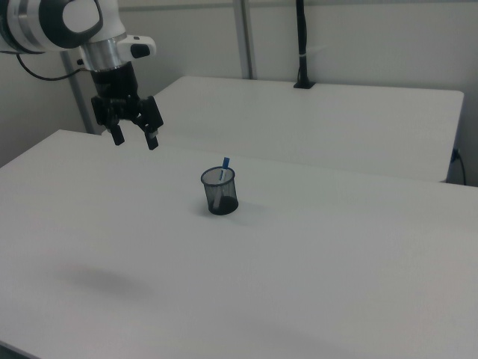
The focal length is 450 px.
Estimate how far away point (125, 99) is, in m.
0.839
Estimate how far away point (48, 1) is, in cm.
65.8
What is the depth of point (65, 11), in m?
0.669
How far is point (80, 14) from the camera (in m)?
0.690
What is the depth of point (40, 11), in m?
0.656
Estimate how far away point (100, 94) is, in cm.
82.8
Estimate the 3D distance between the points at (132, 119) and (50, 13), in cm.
24.1
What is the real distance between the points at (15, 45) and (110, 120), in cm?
21.6
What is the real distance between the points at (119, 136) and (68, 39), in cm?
27.0
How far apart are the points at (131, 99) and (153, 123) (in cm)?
5.9
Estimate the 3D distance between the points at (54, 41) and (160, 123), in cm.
23.9
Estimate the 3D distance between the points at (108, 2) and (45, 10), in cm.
12.3
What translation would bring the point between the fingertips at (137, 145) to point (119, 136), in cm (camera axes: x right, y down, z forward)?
-3.9, -2.0, 1.6
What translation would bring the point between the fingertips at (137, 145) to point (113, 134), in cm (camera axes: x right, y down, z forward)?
-4.9, -2.1, 0.3
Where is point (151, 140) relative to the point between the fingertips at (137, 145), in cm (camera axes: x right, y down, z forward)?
3.6, -0.7, -4.1
